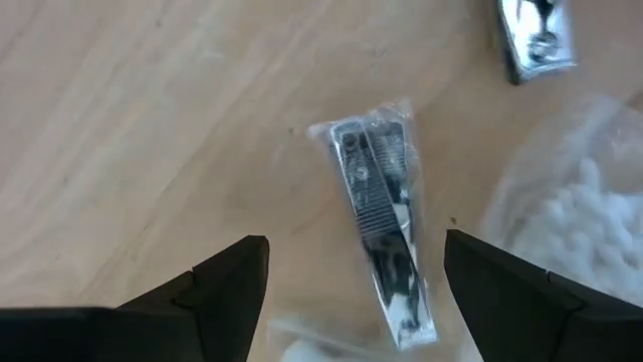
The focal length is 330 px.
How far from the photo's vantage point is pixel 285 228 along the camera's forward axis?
0.125 m

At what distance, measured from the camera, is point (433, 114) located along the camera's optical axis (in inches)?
4.35

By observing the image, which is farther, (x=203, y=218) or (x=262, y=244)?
(x=203, y=218)

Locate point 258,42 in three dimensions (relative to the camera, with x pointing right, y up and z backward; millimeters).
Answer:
(-22, 47, -107)

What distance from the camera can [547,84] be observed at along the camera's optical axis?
106 millimetres

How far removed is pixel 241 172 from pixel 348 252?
5.1 cm

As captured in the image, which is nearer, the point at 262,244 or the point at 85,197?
the point at 262,244

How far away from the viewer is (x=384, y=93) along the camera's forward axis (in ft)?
0.358

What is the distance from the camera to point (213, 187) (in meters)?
0.121

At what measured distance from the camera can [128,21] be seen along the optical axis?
0.106 meters

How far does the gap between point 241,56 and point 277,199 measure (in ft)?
0.167

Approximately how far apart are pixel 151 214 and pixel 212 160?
0.034 metres

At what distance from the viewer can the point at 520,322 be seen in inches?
2.73

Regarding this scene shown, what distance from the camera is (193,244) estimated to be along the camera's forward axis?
0.420 ft

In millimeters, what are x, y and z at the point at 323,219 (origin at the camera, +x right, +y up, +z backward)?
(0, -13, -123)

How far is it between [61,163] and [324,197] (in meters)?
0.099

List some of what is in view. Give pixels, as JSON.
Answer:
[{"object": "clear wrapper", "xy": [380, 217]}]
